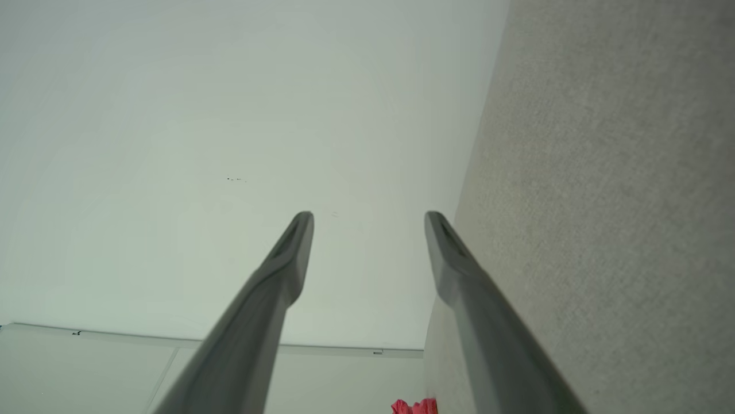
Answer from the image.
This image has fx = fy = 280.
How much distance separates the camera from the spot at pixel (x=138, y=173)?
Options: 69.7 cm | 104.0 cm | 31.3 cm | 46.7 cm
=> 69.7 cm
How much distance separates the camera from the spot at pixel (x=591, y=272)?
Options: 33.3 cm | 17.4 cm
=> 17.4 cm
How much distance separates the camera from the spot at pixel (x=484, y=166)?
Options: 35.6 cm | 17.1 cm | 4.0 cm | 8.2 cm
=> 35.6 cm
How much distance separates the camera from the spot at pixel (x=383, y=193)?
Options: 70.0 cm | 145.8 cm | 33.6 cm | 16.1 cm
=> 70.0 cm
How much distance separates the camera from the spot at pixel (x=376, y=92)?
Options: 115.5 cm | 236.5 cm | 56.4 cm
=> 56.4 cm
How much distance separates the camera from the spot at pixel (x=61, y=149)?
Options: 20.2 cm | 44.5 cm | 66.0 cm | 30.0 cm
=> 66.0 cm
